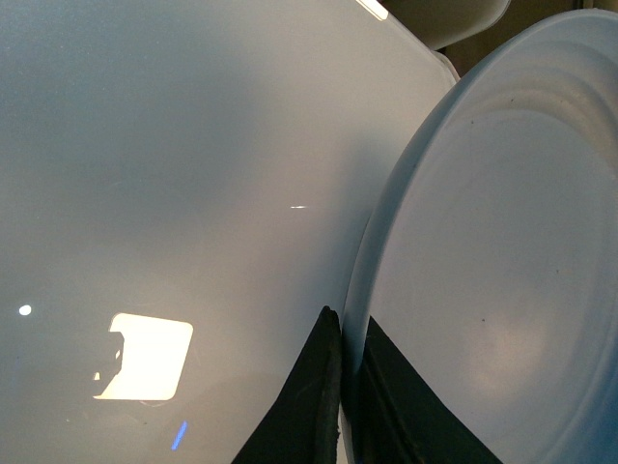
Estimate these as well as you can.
**Question:** How much depth separates the spot at pixel 551,224 from the spot at pixel 106,314? Report lengths in inches.
**Answer:** 5.9

**Question:** i need the depth for the spot at pixel 364,29
Report lengths in inches.
**Answer:** 18.7

**Question:** Depth check: which is nearer the camera, the spot at pixel 569,423 or the spot at pixel 256,171?
**Answer:** spot at pixel 569,423

**Question:** Please determine how far apart the spot at pixel 106,314 and the spot at pixel 569,423 are. Report lengths in inches.
**Answer:** 12.2

**Question:** What's the distance to the spot at pixel 554,399 from the camera position? Report lengths in inches.
**Answer:** 6.7

**Question:** Estimate the distance from the camera to the spot at pixel 440,55. Report lengths in inches.
**Answer:** 22.5

